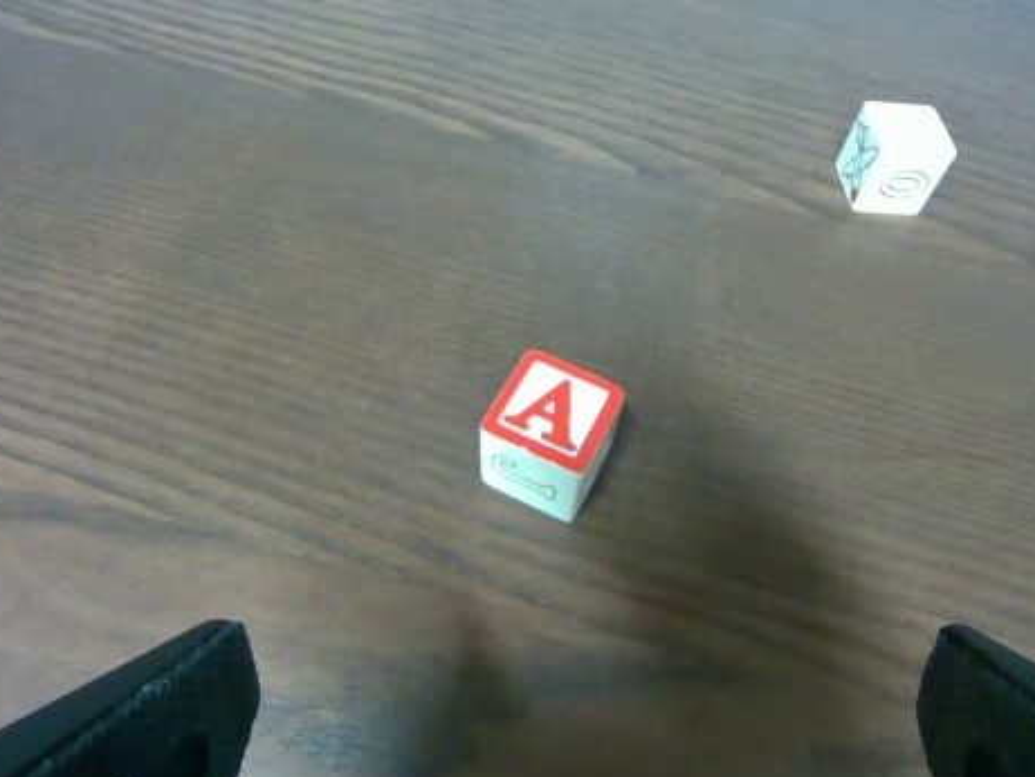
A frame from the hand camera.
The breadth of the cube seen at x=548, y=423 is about 3.2 centimetres.
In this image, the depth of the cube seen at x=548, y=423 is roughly 18.8 centimetres.
